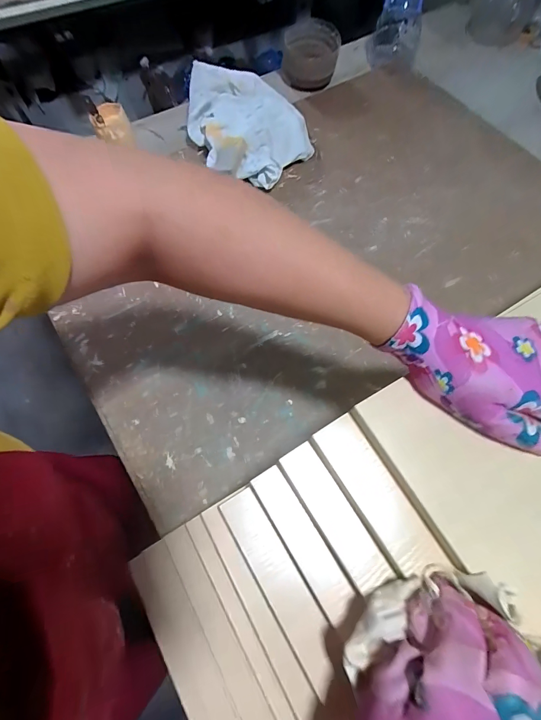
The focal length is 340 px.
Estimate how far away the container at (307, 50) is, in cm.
63.9
